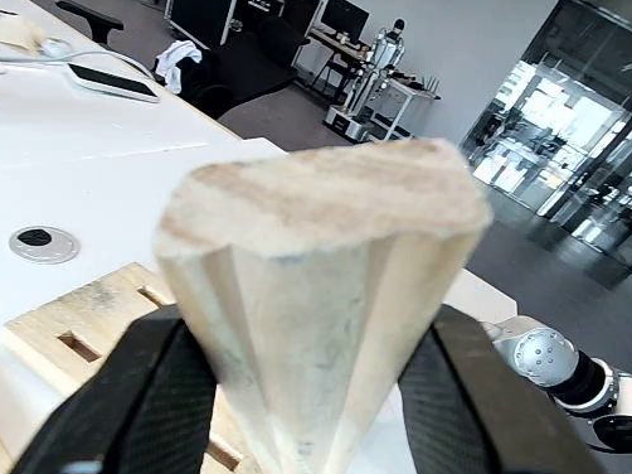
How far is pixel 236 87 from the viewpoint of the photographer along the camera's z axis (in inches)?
62.12

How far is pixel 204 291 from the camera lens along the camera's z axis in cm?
5.9

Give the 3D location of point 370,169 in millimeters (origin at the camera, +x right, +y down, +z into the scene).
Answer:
(9, -11, 63)

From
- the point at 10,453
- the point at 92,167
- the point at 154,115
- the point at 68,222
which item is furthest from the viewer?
the point at 154,115

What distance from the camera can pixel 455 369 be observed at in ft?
0.204

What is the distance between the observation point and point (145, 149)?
64.3 centimetres

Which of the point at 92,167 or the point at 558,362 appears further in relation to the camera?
the point at 92,167

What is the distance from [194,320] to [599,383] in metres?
0.484

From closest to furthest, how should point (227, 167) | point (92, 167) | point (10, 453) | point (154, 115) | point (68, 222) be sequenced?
point (227, 167)
point (10, 453)
point (68, 222)
point (92, 167)
point (154, 115)

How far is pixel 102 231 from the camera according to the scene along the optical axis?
435mm

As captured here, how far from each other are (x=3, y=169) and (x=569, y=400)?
2.266 feet

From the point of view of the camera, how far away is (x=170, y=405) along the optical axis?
6.3 cm

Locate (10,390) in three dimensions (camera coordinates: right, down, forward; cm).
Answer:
(-22.1, 11.0, 25.9)

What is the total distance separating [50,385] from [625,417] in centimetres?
53.6

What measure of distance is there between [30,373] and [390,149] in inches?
13.02

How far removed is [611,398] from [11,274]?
0.607 metres

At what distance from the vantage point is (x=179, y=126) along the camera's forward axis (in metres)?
0.778

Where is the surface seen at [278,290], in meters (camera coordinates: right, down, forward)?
(-0.006, 0.008, 0.057)

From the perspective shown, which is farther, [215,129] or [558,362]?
[215,129]

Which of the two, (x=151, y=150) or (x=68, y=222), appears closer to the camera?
(x=68, y=222)

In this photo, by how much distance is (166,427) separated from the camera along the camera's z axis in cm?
6.1

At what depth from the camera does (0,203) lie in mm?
403

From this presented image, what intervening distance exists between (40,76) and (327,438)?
0.840m
